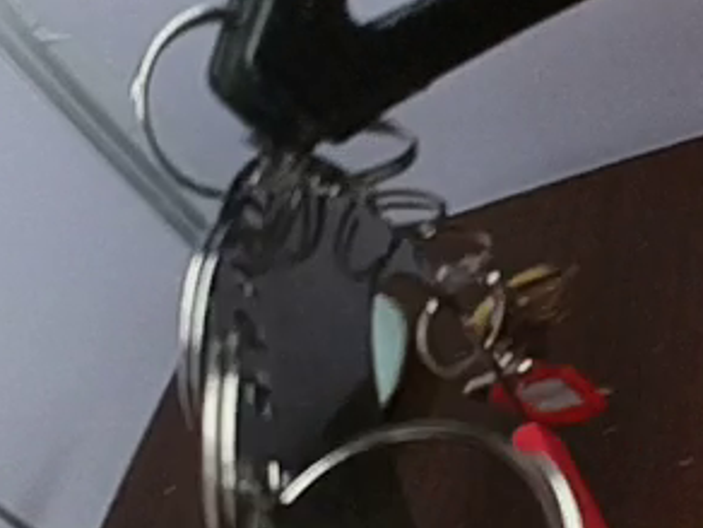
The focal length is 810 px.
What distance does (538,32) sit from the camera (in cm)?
62.0

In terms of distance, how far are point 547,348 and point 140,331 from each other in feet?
1.623

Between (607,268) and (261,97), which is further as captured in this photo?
(607,268)

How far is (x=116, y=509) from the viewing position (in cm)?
76.1

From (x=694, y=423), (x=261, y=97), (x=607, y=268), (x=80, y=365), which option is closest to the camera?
(x=261, y=97)

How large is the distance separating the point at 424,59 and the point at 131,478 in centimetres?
75.9

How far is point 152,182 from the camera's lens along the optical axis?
907mm

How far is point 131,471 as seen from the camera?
79.4 cm

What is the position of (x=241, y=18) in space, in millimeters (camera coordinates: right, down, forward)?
(-14, -30, 95)

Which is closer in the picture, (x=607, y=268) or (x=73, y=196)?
(x=607, y=268)

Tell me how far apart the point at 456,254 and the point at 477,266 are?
0.039m

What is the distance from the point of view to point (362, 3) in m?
0.680

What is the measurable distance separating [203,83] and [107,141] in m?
0.147

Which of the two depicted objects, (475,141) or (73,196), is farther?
(73,196)

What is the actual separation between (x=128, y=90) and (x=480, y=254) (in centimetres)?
43.0

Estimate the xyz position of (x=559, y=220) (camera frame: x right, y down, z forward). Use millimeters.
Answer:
(165, -35, 629)

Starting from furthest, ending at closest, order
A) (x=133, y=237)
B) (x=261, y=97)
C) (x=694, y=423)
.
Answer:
(x=133, y=237), (x=694, y=423), (x=261, y=97)

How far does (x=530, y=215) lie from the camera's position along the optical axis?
65.9 centimetres

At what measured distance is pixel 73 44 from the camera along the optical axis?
2.674 ft

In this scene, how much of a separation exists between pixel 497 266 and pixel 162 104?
1.367 feet

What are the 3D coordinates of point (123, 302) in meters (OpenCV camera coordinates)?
(-0.249, 0.040, 0.864)

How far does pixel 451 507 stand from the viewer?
0.493 meters

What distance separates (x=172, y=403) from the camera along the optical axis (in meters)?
0.836
